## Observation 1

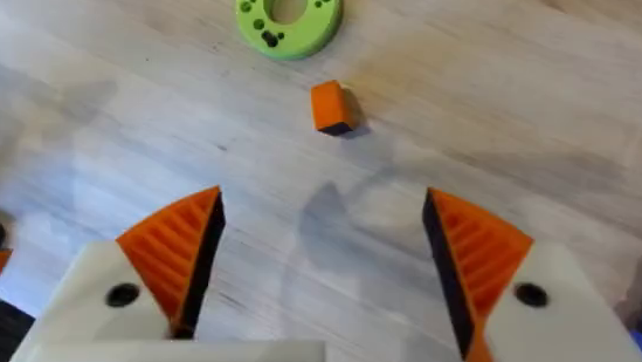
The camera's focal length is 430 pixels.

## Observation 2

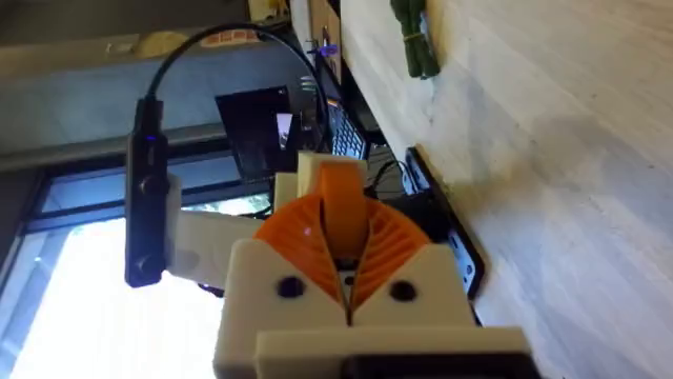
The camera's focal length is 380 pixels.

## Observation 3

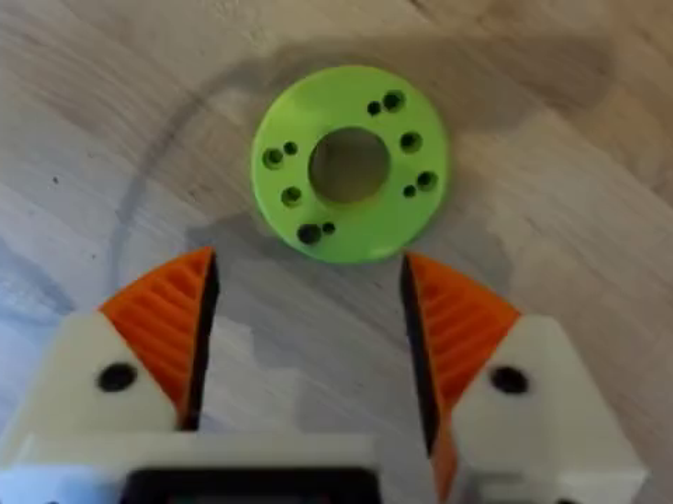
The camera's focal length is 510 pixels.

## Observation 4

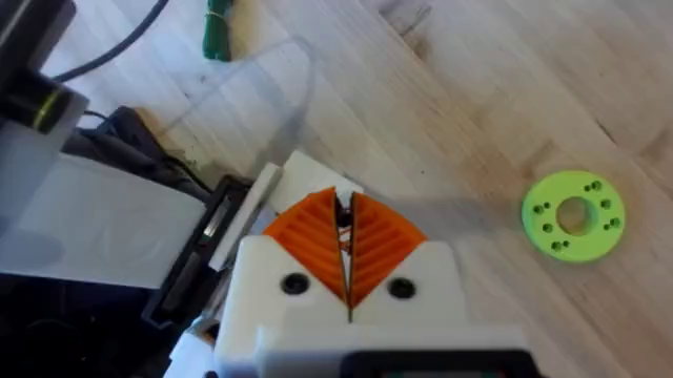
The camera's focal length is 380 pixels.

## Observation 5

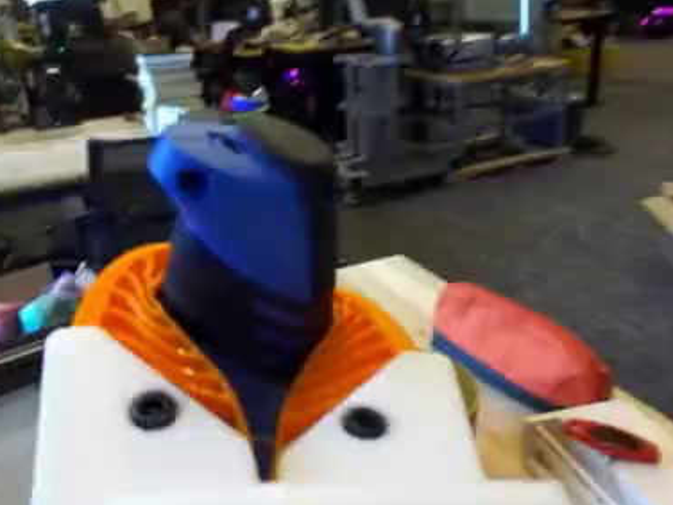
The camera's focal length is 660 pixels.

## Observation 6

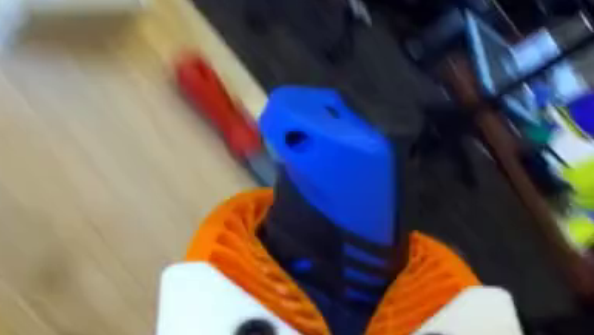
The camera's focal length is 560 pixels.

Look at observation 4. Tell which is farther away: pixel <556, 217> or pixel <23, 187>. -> Pixel <556, 217> is the more distant one.
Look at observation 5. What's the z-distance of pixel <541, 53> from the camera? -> 5064 millimetres.
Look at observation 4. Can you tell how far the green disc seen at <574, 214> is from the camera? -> The camera is 378 millimetres from the green disc seen at <574, 214>.
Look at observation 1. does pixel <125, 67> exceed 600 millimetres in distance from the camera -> Nope.
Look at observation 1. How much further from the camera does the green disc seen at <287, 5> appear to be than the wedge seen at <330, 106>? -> Estimated 78 millimetres.
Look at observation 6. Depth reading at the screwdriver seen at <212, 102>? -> It's about 488 millimetres away.
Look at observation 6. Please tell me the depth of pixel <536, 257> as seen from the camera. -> Pixel <536, 257> sits about 3204 millimetres away.
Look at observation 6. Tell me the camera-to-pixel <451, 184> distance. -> Close to 2841 millimetres.
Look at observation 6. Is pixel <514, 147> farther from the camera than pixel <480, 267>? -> Nope.
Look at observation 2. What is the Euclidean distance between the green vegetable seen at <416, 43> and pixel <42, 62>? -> It comes to 3653 millimetres.
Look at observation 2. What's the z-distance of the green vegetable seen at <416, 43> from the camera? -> Estimated at 401 millimetres.
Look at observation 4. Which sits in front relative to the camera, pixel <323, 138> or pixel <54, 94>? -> Pretty sure it's pixel <54, 94>.
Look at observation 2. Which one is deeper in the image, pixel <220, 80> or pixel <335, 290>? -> My answer is pixel <220, 80>.
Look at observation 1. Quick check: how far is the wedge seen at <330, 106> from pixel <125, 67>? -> Looks like 226 millimetres.
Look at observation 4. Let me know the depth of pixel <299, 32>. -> That's 426 millimetres.
